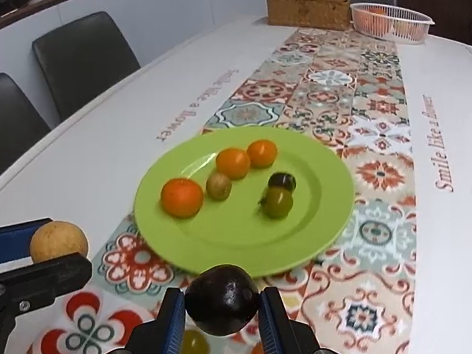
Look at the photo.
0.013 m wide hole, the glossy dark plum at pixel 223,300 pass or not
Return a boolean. False
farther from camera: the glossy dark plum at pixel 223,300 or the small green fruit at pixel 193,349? small green fruit
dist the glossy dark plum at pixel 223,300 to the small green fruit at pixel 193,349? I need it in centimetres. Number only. 11.1
